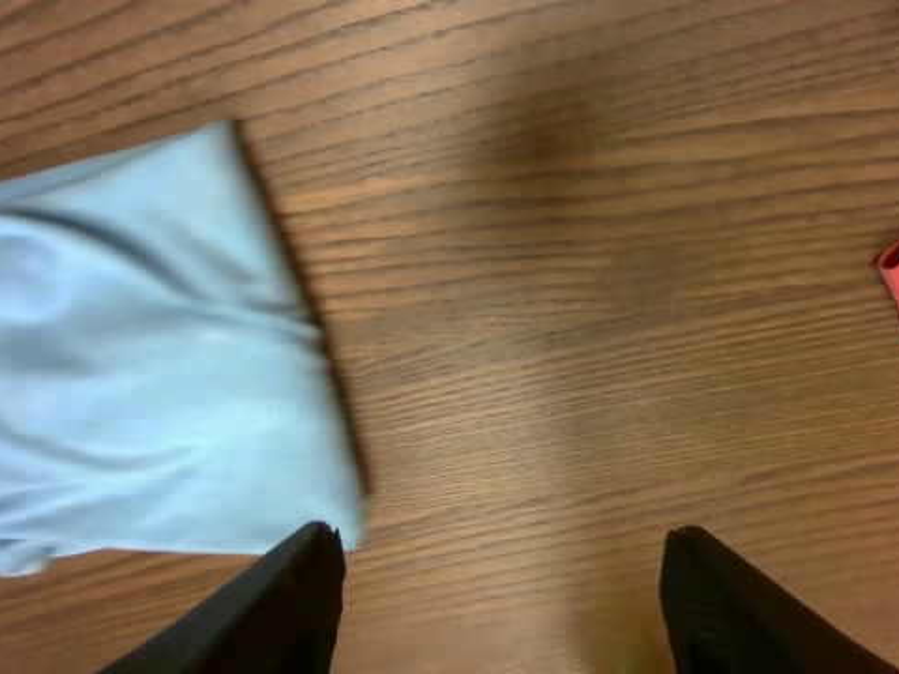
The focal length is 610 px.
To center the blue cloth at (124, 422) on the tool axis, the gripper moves 16.5 centimetres left and 7.3 centimetres down.
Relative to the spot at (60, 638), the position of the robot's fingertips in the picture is higher.
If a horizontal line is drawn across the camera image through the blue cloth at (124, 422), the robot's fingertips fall below it.
